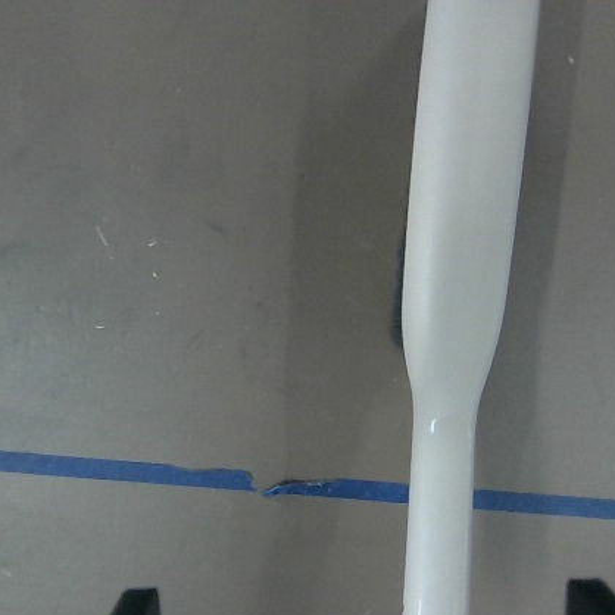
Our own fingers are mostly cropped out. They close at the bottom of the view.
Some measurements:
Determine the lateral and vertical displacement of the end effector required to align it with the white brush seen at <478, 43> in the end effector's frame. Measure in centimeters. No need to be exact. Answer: right: 4 centimeters and up: 15 centimeters
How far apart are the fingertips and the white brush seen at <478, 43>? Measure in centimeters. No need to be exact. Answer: 18 centimeters
